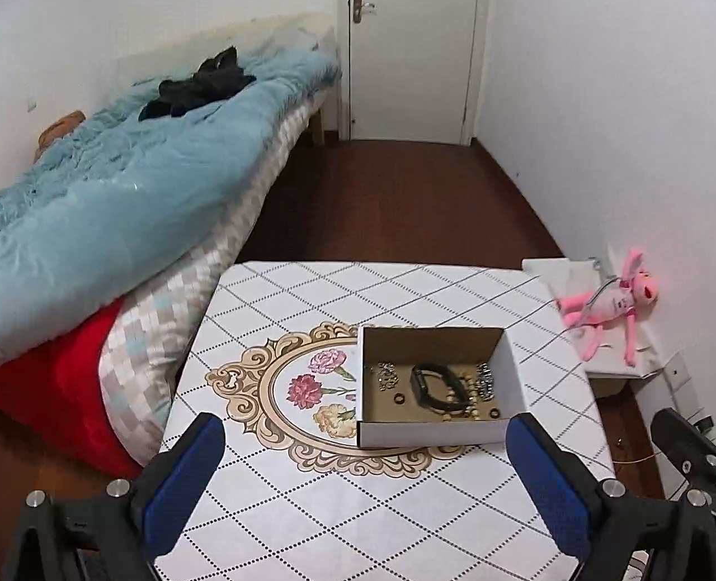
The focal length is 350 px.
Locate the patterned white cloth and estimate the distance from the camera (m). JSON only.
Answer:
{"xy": [360, 539], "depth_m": 0.276}

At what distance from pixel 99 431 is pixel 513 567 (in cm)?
59.7

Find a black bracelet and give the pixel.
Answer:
(430, 385)

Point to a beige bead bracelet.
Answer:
(476, 400)

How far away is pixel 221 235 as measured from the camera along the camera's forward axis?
642 millimetres

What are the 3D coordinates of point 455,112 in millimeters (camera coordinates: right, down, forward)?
(655, -1234, 2069)

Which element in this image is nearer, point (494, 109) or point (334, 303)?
point (334, 303)

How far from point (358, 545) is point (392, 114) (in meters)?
2.352

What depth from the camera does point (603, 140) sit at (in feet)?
2.837

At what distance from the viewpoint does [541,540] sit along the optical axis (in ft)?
0.842

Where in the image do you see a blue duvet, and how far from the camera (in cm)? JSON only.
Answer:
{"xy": [97, 204], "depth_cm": 42.1}

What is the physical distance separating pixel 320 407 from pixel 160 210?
40.1 cm

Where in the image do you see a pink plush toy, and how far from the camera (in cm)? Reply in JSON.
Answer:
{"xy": [617, 304], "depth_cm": 74.1}

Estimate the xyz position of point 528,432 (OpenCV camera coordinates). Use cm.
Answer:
(5.2, 4.2, 8.8)

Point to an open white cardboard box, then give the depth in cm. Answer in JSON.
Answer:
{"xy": [430, 433], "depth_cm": 32.1}

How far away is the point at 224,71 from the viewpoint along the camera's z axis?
1282 millimetres

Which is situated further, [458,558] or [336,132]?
[336,132]

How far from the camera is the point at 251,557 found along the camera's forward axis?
0.255 meters

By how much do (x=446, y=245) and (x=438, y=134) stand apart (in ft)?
4.120

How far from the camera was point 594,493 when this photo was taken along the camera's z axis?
0.058m

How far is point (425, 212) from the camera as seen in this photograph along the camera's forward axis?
1.552 metres

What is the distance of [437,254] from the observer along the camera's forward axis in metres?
1.329

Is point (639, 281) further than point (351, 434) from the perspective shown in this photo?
Yes
